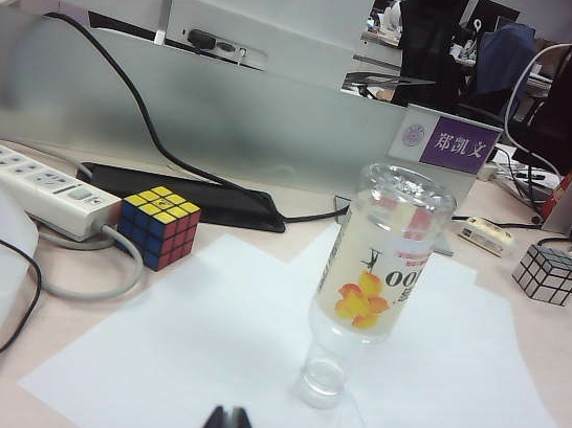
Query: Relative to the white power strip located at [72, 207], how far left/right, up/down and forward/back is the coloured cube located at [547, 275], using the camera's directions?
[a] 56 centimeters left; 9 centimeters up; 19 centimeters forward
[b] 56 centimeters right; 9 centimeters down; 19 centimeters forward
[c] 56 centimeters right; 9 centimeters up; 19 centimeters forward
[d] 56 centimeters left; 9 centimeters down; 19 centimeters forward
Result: [b] 56 centimeters right; 9 centimeters down; 19 centimeters forward
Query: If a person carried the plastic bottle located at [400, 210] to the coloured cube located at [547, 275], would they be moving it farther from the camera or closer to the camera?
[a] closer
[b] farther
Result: [b] farther
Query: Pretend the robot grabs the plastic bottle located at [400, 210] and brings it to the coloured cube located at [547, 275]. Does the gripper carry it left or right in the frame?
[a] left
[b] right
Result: [b] right
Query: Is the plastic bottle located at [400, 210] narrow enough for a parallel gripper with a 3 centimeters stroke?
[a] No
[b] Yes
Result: [a] No
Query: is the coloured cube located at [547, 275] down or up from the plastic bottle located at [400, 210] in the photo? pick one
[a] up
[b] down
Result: [b] down
